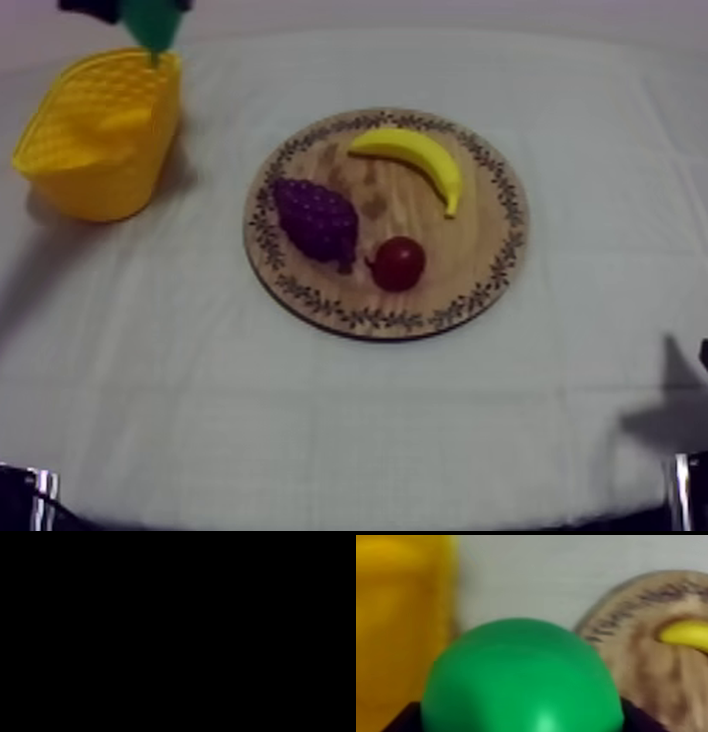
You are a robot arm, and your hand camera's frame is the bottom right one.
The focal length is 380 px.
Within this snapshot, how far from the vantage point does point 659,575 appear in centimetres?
41.8

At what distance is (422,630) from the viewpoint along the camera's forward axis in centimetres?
39.8

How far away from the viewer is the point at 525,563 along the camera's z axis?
1.379ft

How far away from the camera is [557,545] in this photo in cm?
42.5

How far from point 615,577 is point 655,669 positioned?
0.115m

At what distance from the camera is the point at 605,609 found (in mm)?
409

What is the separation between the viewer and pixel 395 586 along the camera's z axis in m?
0.401

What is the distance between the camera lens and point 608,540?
43.1 cm

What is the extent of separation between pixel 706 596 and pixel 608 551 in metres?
0.133

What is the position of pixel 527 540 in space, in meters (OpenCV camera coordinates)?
(-0.005, -0.105, 0.422)

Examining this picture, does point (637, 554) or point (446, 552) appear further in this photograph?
point (637, 554)

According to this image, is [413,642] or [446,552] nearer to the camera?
[446,552]

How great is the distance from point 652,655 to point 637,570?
0.327 ft

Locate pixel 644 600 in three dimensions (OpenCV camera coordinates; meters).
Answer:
(0.127, -0.037, 0.416)

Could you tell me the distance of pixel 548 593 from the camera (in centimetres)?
42.0

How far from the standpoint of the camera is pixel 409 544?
0.394 metres

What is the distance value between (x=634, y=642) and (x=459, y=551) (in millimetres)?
221

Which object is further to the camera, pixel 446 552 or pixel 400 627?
pixel 400 627

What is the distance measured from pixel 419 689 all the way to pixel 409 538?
163mm

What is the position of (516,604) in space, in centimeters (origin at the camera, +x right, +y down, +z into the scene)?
(-1.7, -3.2, 41.7)

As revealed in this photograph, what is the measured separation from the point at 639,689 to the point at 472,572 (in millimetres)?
228
